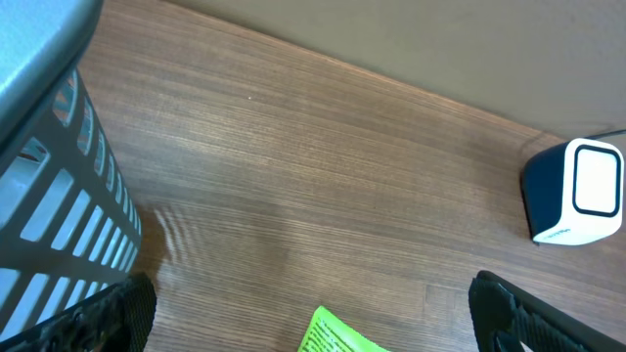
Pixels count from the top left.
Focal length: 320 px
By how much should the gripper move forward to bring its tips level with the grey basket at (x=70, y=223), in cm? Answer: approximately 5.6 centimeters
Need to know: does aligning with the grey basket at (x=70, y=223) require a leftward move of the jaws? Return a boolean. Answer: true
